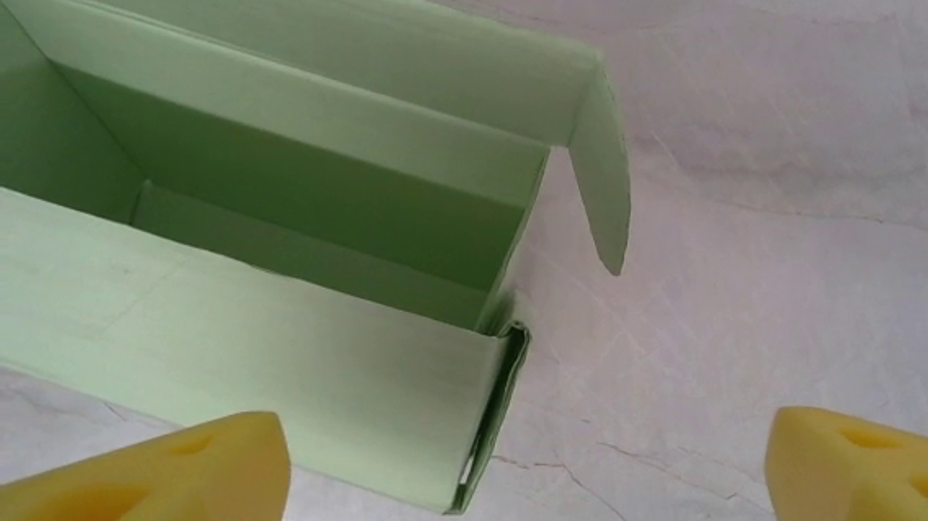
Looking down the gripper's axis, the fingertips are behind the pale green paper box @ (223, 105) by 0.088 m.
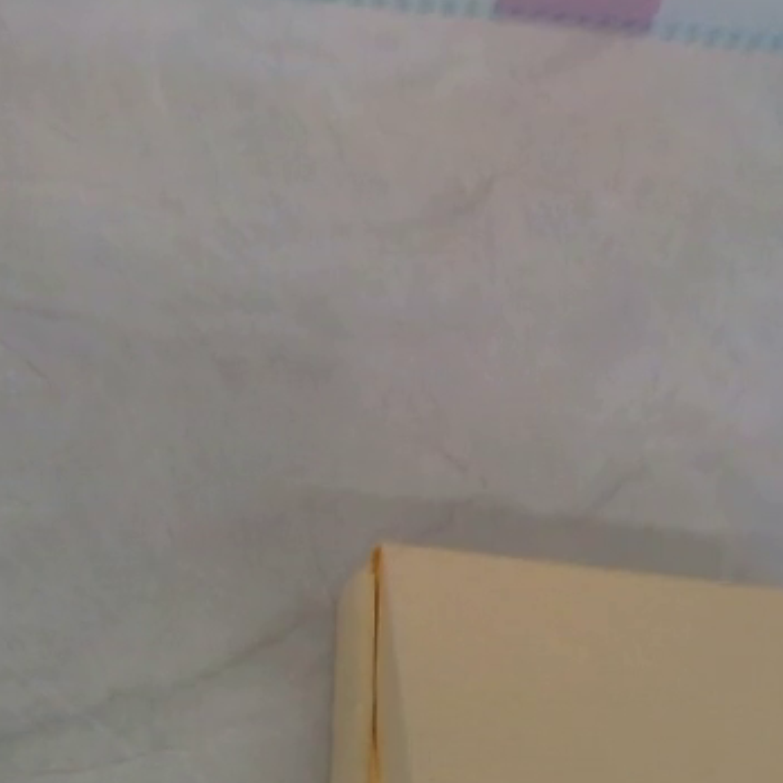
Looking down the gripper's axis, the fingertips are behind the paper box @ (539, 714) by 0.068 m.
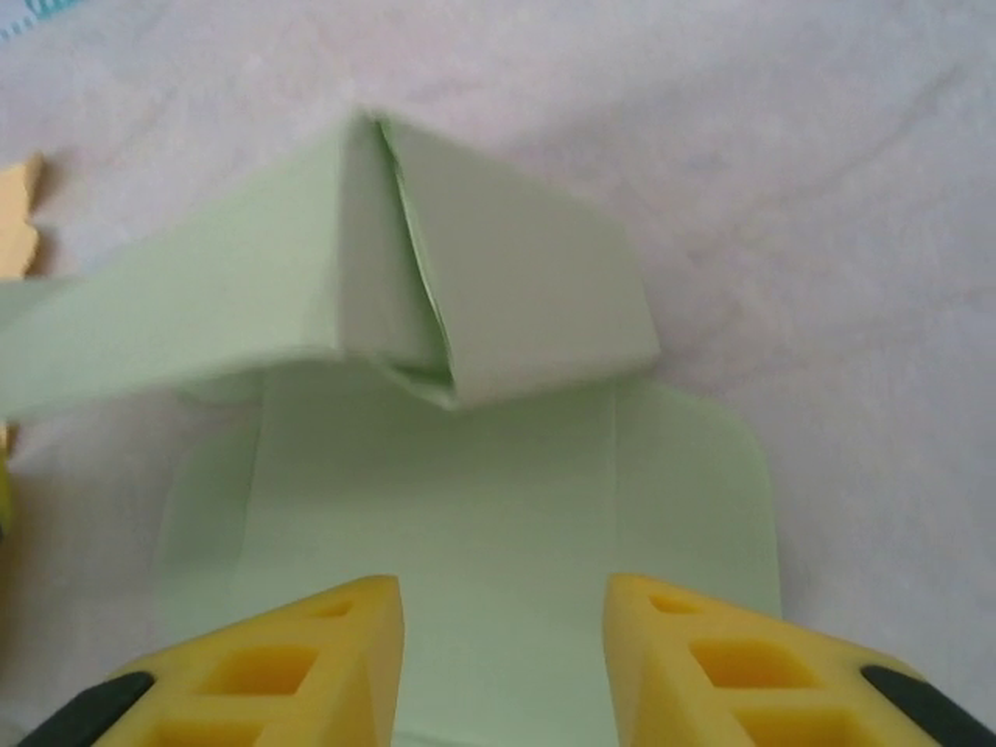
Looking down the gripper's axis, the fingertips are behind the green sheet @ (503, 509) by 0.084 m.
